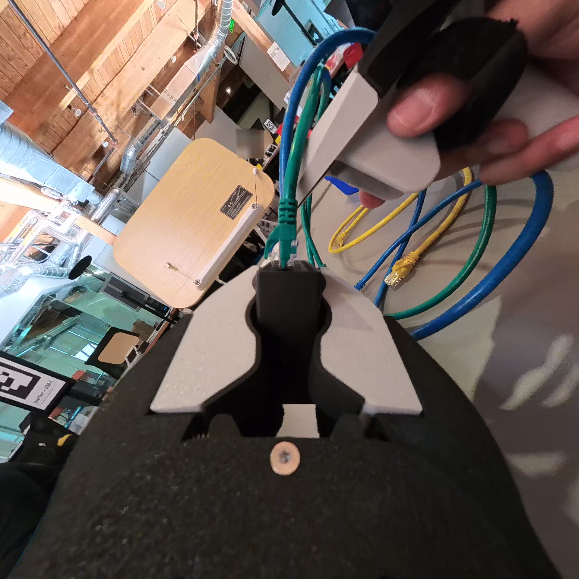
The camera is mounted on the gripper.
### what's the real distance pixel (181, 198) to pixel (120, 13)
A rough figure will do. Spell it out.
four hundred sixty centimetres

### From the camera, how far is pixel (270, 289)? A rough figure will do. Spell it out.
nine centimetres

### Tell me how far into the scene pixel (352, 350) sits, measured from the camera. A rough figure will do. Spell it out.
eight centimetres

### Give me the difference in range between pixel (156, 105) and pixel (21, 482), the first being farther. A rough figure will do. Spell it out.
three hundred seventy-nine centimetres

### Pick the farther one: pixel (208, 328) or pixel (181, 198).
pixel (181, 198)

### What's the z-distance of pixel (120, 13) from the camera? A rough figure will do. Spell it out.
three hundred eight centimetres

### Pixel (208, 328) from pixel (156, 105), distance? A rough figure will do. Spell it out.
six hundred nineteen centimetres

